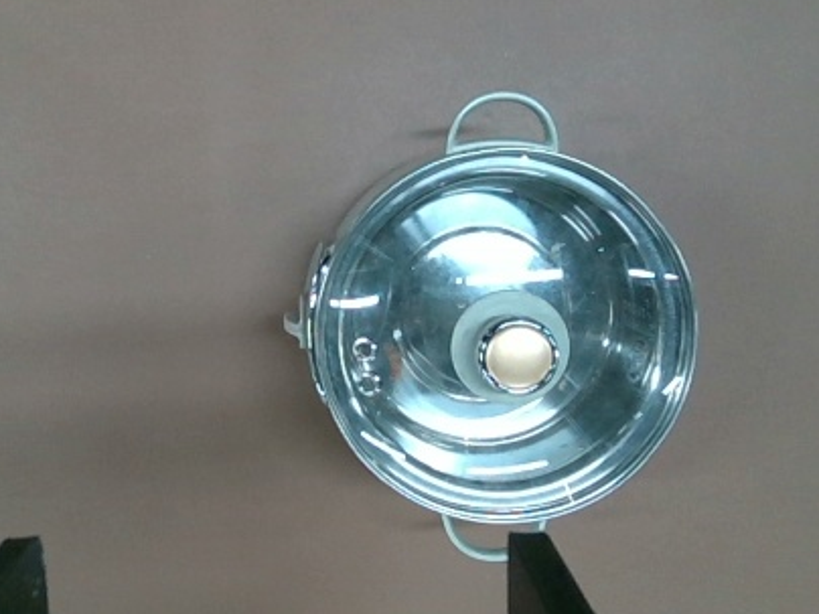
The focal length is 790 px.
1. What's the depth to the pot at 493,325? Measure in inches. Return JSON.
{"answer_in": 17.9}
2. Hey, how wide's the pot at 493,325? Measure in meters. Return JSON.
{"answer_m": 0.247}
